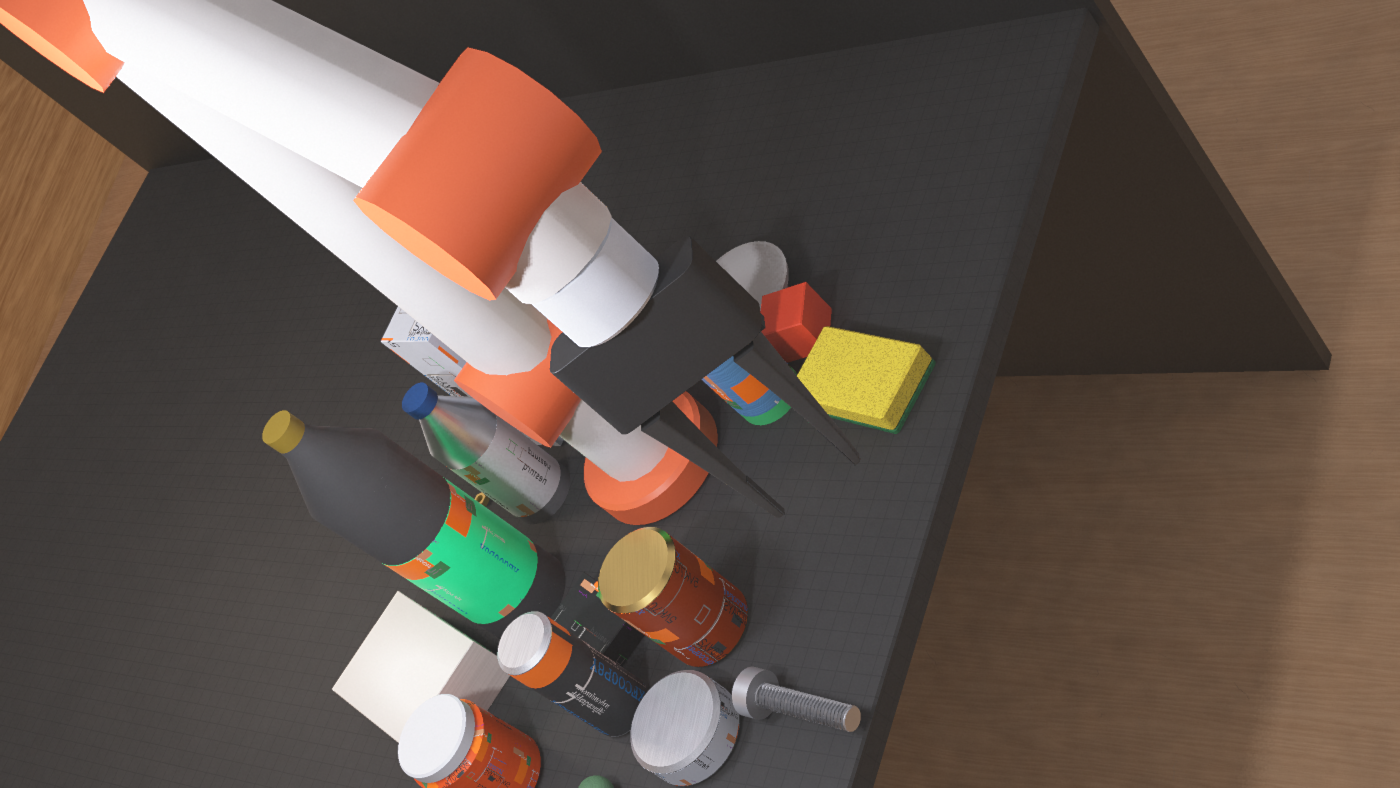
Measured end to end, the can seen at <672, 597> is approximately 0.4ft.
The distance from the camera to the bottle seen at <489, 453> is 5.0ft.
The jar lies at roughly 4.5ft from the camera.
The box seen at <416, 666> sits 4.9ft from the camera.
